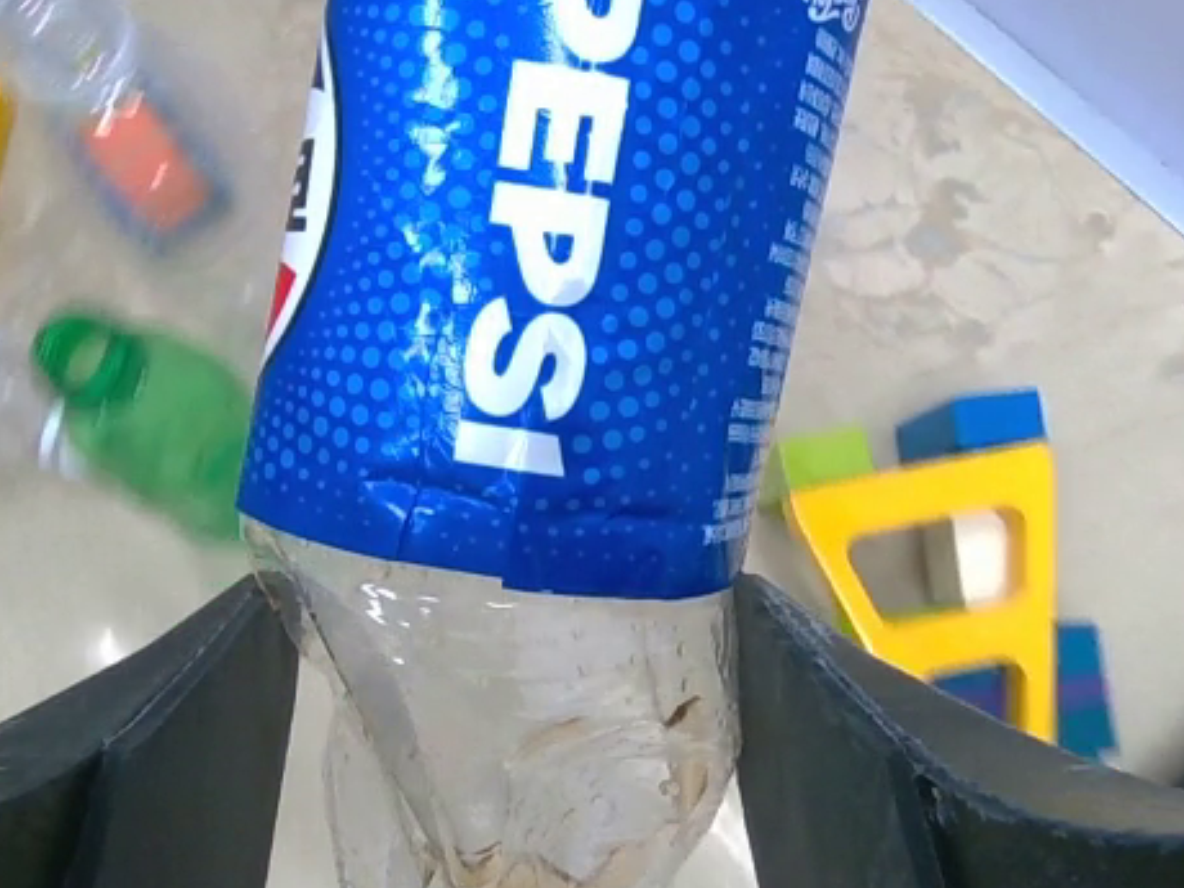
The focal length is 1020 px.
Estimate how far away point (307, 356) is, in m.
0.114
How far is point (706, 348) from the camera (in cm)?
11.3
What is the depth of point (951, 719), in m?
0.090
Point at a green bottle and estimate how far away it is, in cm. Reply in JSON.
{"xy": [155, 413], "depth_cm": 31.5}
